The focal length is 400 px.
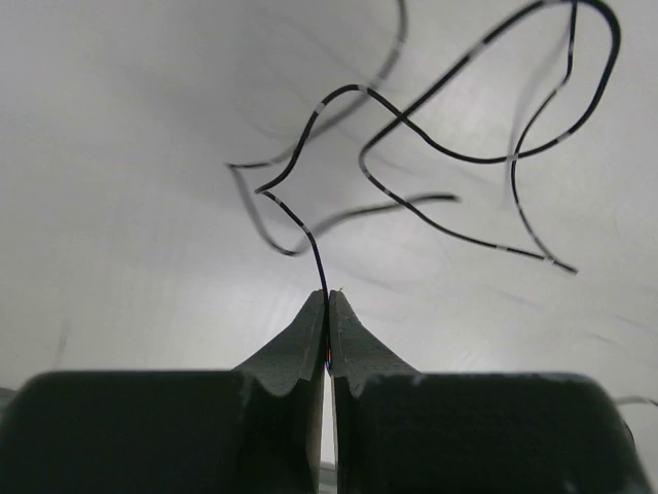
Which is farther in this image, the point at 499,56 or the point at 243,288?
the point at 243,288

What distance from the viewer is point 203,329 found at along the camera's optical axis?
199 millimetres

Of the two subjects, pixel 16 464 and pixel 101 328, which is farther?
pixel 101 328

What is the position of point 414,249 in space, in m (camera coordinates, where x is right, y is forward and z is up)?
(0.042, 0.172, 0.003)

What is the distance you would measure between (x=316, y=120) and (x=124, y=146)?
0.237 feet

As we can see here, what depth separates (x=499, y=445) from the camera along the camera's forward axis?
0.028m

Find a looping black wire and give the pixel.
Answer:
[452,154]

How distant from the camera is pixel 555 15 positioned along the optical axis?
124 mm

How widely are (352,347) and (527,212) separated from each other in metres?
0.113

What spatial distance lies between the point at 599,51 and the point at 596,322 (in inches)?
4.93

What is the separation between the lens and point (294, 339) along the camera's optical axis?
0.095 meters

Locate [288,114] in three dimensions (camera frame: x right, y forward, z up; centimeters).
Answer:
(-1.0, 14.4, 5.1)

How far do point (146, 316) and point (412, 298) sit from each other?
0.128m

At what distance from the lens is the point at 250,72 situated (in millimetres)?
136

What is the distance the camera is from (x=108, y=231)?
17.0 centimetres

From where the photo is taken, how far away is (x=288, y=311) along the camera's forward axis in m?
0.192

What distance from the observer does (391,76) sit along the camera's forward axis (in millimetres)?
136

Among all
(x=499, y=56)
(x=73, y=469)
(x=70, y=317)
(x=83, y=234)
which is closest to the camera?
(x=73, y=469)
